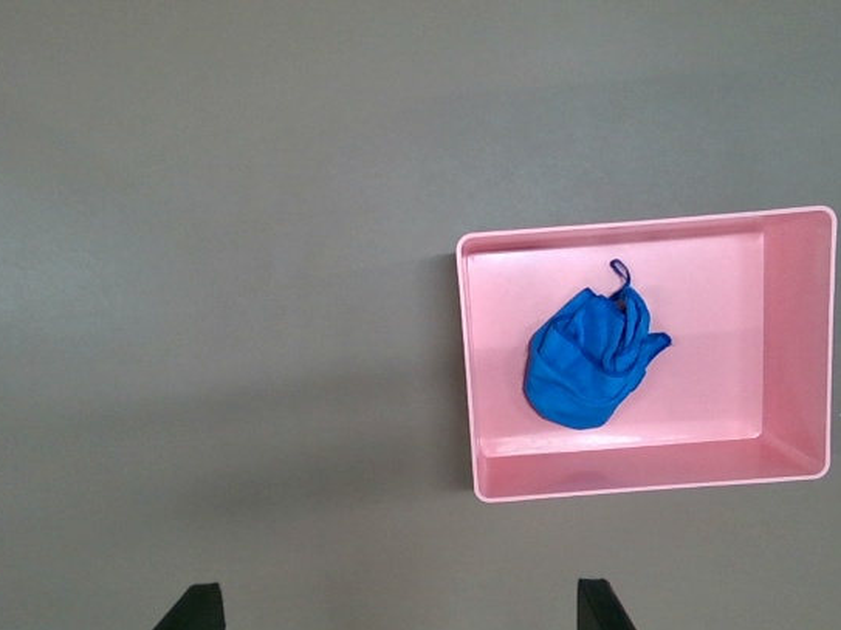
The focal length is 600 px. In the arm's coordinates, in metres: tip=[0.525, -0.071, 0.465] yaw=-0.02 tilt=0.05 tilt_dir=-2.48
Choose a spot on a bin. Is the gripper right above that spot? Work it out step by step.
Bin: at (470, 372)
Going straight down, the gripper lands at: (444, 363)
Offset right in the picture ≈ 0.026 m
Offset up in the picture ≈ 0.003 m
Picture right, in the arm's axes = (cos(yaw), sin(yaw)) = (cos(-0.02), sin(-0.02)) = (1.000, -0.020)
Picture up, in the arm's axes = (-sin(yaw), cos(yaw)) = (0.020, 1.000)
Move = offset right × picture right + offset up × picture up = 0.026 × (1.000, -0.020) + 0.003 × (0.020, 1.000) = (0.026, 0.002) m
New position = tip + move = (0.525, -0.071) + (0.026, 0.002) = (0.551, -0.069) m
Distance to move = √(0.026² + 0.002²) = 0.026 m
Lined up (within 0.02 m)? 0.026 ≥ 0.02, so no
